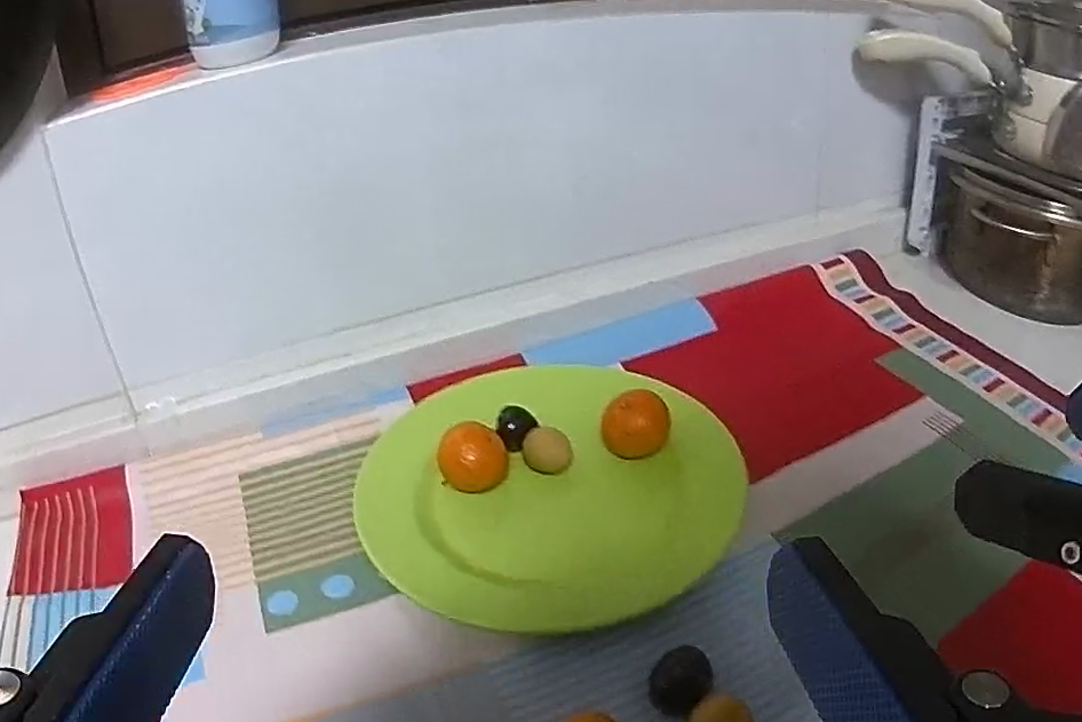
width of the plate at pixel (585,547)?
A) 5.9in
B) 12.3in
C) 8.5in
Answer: C) 8.5in
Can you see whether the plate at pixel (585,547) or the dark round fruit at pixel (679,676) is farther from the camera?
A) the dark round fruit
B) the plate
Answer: B) the plate
